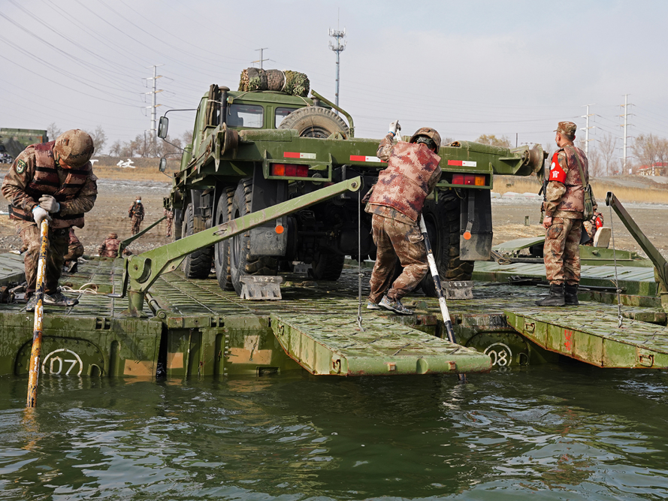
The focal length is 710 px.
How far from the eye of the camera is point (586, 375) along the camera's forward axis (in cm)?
580

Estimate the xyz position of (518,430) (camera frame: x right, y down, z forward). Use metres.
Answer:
(1.10, 1.07, 4.23)

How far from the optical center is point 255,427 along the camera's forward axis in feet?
13.7

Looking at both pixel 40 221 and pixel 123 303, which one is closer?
pixel 40 221

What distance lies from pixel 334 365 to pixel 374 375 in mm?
238

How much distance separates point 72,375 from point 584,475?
3518mm

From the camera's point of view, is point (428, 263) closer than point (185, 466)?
No

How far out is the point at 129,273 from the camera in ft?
17.2

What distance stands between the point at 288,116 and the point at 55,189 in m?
3.53

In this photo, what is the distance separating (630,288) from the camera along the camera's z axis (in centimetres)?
857

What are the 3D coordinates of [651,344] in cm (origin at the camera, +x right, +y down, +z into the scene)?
(209, 62, 470)

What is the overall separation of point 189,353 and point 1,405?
134 centimetres

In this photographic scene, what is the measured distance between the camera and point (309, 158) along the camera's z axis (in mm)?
6635

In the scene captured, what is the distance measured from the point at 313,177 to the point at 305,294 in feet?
4.78

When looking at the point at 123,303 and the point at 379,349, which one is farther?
the point at 123,303

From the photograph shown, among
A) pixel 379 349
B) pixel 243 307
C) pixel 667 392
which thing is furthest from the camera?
pixel 243 307

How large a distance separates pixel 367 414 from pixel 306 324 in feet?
3.09

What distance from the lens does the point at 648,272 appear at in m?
9.32

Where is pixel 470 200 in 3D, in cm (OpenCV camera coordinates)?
(137, -51, 718)

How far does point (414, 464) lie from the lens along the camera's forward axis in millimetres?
3625

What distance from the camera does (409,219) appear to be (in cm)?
582

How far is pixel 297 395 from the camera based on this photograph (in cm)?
495

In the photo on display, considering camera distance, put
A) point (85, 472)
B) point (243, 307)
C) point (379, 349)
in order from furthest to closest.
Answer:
point (243, 307), point (379, 349), point (85, 472)
